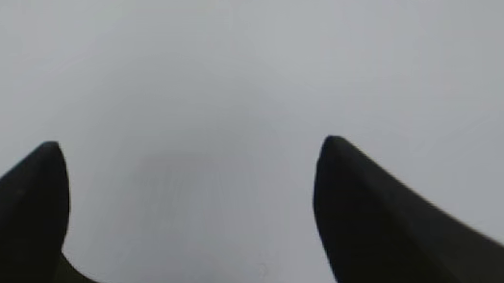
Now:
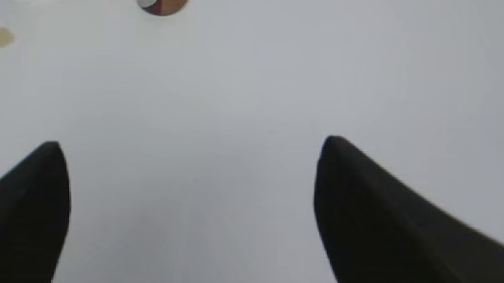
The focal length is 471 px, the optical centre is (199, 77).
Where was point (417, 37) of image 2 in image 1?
[493, 27]
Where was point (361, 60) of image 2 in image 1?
[425, 43]
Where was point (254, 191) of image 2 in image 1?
[286, 165]
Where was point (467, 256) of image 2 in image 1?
on the gripper
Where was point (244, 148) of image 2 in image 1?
[282, 119]
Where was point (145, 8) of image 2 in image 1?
out of view
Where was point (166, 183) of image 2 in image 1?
[197, 142]
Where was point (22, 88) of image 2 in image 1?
[64, 20]
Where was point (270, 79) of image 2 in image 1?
[322, 50]
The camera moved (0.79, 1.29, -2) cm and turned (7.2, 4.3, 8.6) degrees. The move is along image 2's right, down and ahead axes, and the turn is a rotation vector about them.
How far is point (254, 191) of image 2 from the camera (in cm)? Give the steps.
In image 1: (286, 165)
Lens distortion: small
Without the rotation = (286, 165) rotated by (-7.2, -4.3, -8.6) degrees = (269, 215)
Disparity in y = 215 - 191 = 24 px
Pixels from centre = 215 - 77 = 138 px
Depth = (focal length · move down - pixels from centre · move ahead) / disparity = (471 · 1.29 - 138 · (-2)) / 24 = (607.59 - (-276)) / 24 = 883.59 / 24 = 36.8 cm
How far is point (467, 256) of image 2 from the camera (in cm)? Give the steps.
In image 1: it moves with the camera, so can't triangulate
Depth by eye ≈ 7.0 cm
